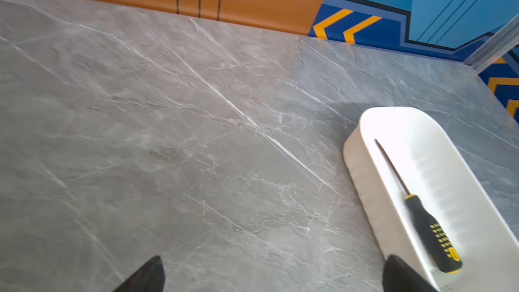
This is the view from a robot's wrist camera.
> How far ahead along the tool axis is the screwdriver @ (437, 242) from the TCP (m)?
0.144
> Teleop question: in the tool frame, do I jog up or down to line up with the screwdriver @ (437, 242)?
down
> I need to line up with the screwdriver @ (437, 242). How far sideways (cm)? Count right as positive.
21.1
